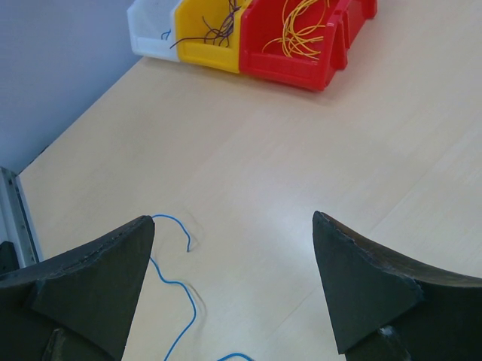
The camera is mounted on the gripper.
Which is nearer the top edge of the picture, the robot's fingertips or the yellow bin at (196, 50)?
the yellow bin at (196, 50)
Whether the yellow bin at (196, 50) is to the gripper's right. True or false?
false
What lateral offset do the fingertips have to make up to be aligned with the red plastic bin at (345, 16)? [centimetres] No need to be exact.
right 12 cm
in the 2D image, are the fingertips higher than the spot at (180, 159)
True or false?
false
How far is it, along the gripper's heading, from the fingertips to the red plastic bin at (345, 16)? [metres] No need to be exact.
0.26 m
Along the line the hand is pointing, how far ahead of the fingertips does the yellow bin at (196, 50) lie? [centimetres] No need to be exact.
34 cm
